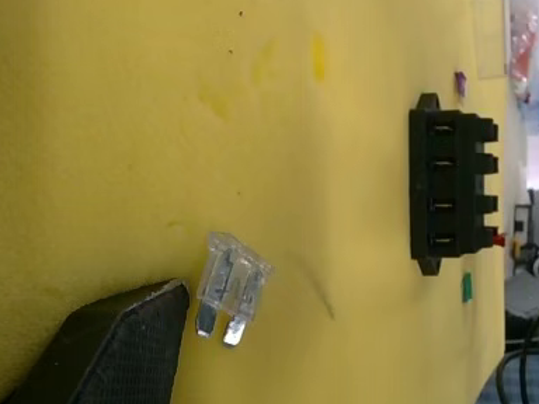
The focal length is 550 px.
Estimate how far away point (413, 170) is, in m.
0.231
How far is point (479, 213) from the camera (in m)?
0.243
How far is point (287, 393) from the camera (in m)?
0.130
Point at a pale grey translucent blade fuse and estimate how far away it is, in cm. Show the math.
Position in the image: (230, 286)
Edges: (209, 336), (244, 244)
Apparent span = √((244 − 209)² + (336 − 244)²) = 98 px
True span ≈ 2.0 cm
Depth = focal length × true span ÷ apparent span = 550 × 2.0 ÷ 98 = 11.2 cm
